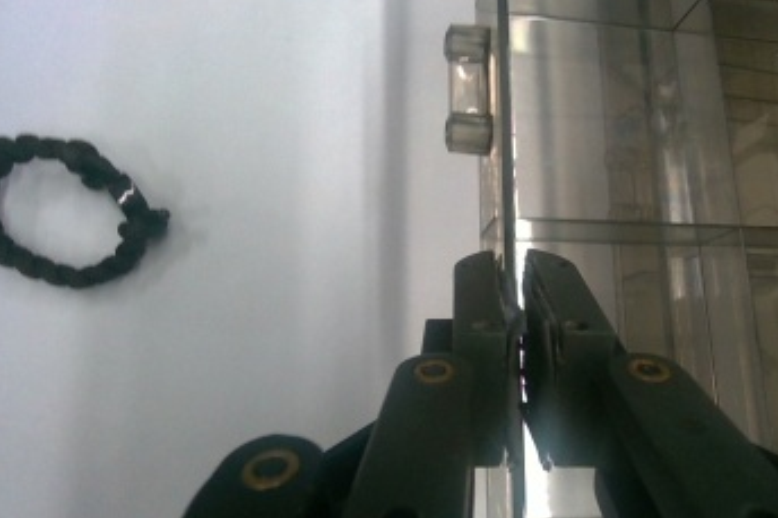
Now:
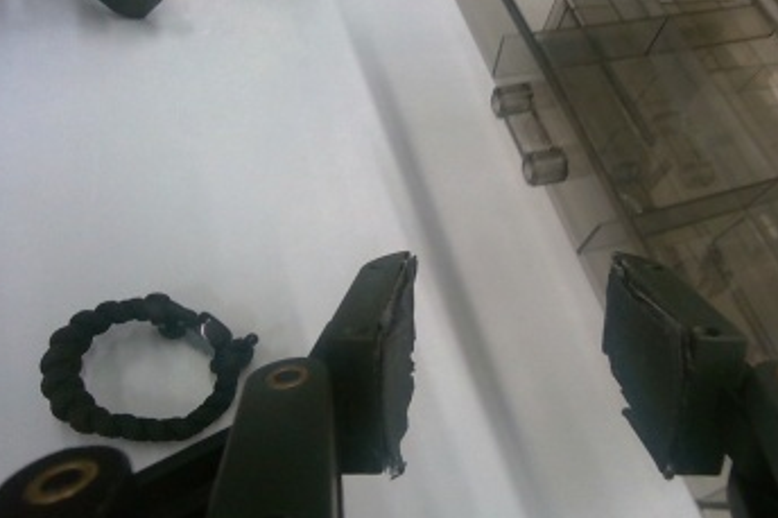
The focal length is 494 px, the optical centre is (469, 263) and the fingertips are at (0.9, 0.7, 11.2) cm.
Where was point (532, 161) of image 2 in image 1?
[453, 123]
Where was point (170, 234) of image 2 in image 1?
[124, 83]
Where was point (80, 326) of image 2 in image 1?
out of view
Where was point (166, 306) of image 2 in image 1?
[84, 156]
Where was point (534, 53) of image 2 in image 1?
out of view
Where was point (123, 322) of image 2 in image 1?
[47, 158]
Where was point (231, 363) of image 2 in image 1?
[139, 230]
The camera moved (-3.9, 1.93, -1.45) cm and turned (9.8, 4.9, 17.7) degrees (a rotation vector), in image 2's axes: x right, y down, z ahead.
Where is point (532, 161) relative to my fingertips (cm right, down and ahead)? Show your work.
In image 1: (453, 123)
Lens distortion: small
With the camera's turn undone = (453, 123) rotated by (-9.8, -4.9, -17.7) degrees = (384, 226)
Parallax in x = 384 − 532 = -148 px
Pixels from centre = 384 − 469 = -85 px
Depth = (focal length × move right − pixels from centre × move ahead) / parallax = (494 × (-3.9) − (-85) × (-1.45)) / (-148) = (-1926.6 − 123.25) / (-148) = -2049.85 / (-148) = 13.9 cm
Right of the camera = (x − centre x) × depth / focal length = (532 − 469) × 13.9 / 494 = 1.8 cm
Down from the camera = (y − centre y) × depth / focal length = (161 − 263) × 13.9 / 494 = -2.9 cm
From the fingertips = (right, down, depth) − fingertips = (1.8, -2.9, 13.9) − (0.9, 0.7, 11.2) = (0.9, -3.6, 2.7) cm
If I closed now, would that point be between the fingertips? no
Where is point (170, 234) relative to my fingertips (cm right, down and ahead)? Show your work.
In image 1: (124, 83)
Lens distortion: small
With the camera's turn undone = (124, 83) rotated by (-9.8, -4.9, -17.7) degrees = (41, 286)
Parallax in x = 41 − 170 = -129 px
Pixels from centre = 41 − 469 = -428 px
Depth = (focal length × move right − pixels from centre × move ahead) / parallax = (494 × (-3.9) − (-428) × (-1.45)) / (-129) = (-1926.6 − 620.6) / (-129) = -2547.2 / (-129) = 19.7 cm
Right of the camera = (x − centre x) × depth / focal length = (170 − 469) × 19.7 / 494 = -11.9 cm
Down from the camera = (y − centre y) × depth / focal length = (234 − 263) × 19.7 / 494 = -1.2 cm
From the fingertips = (right, down, depth) − fingertips = (-11.9, -1.2, 19.7) − (0.9, 0.7, 11.2) = (-12.8, -1.9, 8.5) cm
If I closed now, would that point be between the fingertips? no
